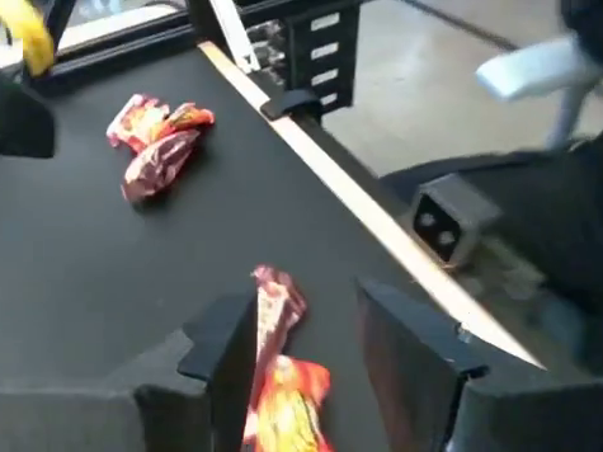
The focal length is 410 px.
Query: depth check: the red-orange candy at (x=286, y=378) beyond pixel (x=168, y=61)? Return a boolean.
Result: false
Query: Which of pixel (x=537, y=361) and pixel (x=389, y=121) is the camera farther from?
Result: pixel (x=389, y=121)
Query: In terms of distance to the camera, which is greater: pixel (x=401, y=311) or pixel (x=6, y=316)?
Result: pixel (x=6, y=316)
